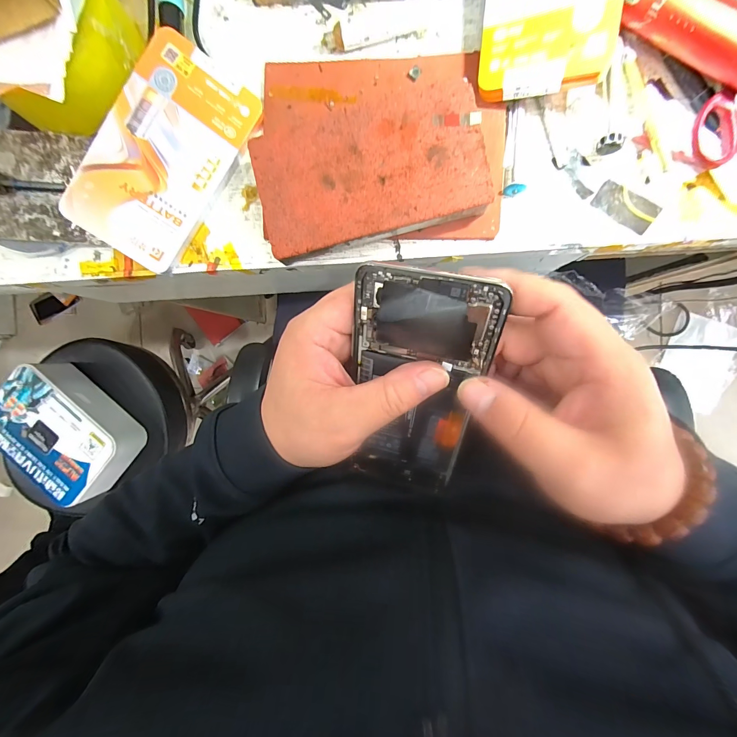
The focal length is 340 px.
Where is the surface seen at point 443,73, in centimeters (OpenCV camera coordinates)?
(6.2, -24.3, 27.7)

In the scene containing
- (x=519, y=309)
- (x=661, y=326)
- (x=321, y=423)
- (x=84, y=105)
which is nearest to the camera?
(x=519, y=309)

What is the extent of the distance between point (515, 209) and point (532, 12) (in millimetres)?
132

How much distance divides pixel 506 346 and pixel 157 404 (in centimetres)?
63.1

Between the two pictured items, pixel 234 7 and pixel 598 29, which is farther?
pixel 234 7

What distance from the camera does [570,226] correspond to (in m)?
0.282

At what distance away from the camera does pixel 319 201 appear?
0.265 m

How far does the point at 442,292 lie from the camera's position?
0.158 metres

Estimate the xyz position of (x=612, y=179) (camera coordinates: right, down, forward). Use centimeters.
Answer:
(20.2, -15.6, 27.8)

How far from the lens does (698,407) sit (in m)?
1.054

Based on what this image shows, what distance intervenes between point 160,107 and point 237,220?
0.317ft

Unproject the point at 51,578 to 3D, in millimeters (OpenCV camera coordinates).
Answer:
(-225, 149, 238)

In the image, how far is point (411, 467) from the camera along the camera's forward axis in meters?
0.236

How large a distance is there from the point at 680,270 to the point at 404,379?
1.961 feet

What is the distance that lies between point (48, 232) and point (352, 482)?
346mm

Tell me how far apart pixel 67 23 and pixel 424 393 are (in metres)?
0.368

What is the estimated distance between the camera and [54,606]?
0.688 feet

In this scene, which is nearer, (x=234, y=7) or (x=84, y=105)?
(x=84, y=105)

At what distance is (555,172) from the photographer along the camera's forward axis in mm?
279

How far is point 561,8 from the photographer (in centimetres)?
23.8

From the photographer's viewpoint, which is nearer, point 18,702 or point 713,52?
point 18,702

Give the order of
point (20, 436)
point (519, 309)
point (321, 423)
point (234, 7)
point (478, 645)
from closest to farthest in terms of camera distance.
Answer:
point (478, 645)
point (519, 309)
point (321, 423)
point (234, 7)
point (20, 436)

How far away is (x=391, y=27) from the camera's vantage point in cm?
28.0
